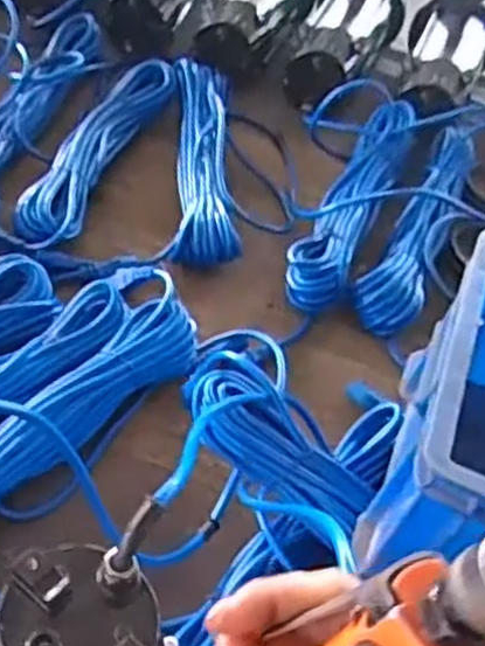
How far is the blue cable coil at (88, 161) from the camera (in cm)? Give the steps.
Opposite edges: (169, 65), (27, 243)
True span ≈ 27.0 cm
Span in the image = √((169 − 27)² + (243 − 65)²) = 228 px
Focal length ≈ 830 px
Depth = focal length × true span / span in the image = 830 × 27.0 / 228 = 98.3 cm
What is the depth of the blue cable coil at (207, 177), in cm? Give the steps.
Opposite edges: (205, 65), (203, 269)
True span ≈ 24.1 cm
Span in the image = √((205 − 203)² + (269 − 65)²) = 204 px
Depth = focal length × true span / span in the image = 830 × 24.1 / 204 = 98.1 cm
